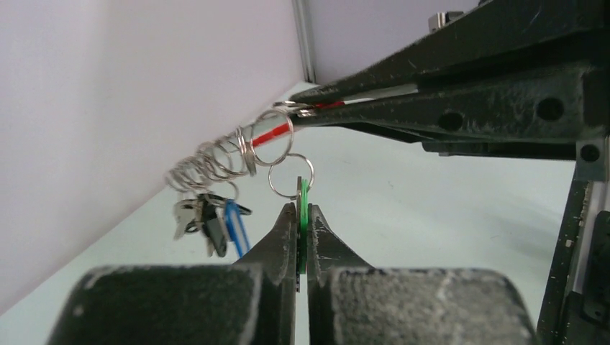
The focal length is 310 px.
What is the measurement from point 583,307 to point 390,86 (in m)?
0.47

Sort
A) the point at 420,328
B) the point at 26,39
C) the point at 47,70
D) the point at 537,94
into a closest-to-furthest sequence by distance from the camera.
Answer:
the point at 420,328 < the point at 537,94 < the point at 26,39 < the point at 47,70

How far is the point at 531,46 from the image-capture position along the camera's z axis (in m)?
0.10

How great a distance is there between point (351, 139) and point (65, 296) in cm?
62.6

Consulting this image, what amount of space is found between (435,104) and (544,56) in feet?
0.12

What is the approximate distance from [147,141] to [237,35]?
1.043ft

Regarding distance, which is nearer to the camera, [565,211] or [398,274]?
[398,274]

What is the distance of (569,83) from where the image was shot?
9.3 centimetres

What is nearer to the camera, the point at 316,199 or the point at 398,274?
the point at 398,274

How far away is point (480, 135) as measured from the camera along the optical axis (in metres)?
0.12

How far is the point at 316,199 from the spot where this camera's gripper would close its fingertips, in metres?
0.46

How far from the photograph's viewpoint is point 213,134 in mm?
760

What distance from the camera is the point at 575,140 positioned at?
0.10 meters

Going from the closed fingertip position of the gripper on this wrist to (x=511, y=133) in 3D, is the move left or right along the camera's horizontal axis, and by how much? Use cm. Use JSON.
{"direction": "right", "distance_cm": 7.4}

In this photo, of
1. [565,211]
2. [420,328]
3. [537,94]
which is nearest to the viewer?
[420,328]

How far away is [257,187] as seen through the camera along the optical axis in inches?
25.75

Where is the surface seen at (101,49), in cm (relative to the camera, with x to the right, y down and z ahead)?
(-34.3, -20.7, 51.1)

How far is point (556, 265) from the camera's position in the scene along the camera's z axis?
1.498 feet

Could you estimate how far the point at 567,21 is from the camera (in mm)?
91

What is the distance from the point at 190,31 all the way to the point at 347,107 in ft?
1.97

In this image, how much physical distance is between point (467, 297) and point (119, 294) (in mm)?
37

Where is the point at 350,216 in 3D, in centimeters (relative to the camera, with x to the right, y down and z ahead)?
(7.9, 8.0, 56.6)

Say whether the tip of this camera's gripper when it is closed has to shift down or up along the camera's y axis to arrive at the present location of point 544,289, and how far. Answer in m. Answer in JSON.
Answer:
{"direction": "down", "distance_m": 0.146}

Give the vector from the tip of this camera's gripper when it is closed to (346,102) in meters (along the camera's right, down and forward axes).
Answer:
(0.021, -0.054, 0.004)

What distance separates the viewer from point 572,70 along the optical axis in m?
0.09

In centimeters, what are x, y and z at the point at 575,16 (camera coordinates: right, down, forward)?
(7.8, -4.5, 8.9)
